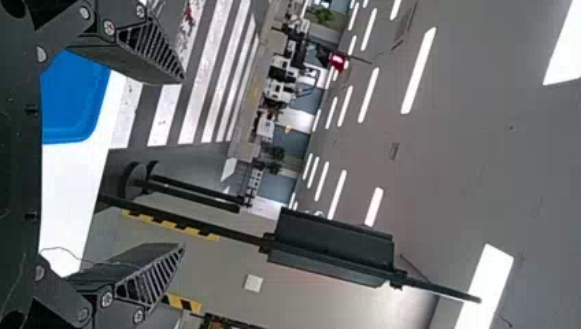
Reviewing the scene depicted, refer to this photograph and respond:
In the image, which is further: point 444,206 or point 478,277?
point 444,206

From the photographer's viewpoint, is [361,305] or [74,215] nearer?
[74,215]

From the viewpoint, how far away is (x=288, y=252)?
61.90 inches

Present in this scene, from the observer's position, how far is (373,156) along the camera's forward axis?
4.984 metres

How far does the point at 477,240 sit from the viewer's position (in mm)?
2204

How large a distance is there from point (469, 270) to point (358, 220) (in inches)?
101.46

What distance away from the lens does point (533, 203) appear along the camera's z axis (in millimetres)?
1832

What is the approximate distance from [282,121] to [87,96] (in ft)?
34.853

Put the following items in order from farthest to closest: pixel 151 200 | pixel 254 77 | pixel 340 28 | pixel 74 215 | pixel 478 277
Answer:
pixel 340 28 > pixel 254 77 > pixel 151 200 > pixel 478 277 > pixel 74 215

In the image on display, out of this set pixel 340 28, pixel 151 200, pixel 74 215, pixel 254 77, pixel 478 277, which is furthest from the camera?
pixel 340 28

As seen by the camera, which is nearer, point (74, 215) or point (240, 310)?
point (74, 215)

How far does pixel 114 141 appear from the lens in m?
1.842

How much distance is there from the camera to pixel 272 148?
427.65 inches

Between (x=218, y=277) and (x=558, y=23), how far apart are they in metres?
3.090

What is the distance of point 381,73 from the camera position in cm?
601.8

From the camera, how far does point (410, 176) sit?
3547mm

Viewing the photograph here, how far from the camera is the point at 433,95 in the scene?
3.604 meters

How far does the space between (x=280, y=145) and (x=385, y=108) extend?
6.182 m

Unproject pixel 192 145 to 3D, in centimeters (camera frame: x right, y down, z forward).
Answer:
(-117.3, -20.2, 352.6)

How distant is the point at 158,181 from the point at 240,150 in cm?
388.2

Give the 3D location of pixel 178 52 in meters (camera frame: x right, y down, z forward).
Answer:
(-0.906, -0.890, 2.382)

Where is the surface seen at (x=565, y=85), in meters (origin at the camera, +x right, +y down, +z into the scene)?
(1.741, -0.492, 1.870)

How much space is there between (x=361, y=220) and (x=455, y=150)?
216.4 centimetres
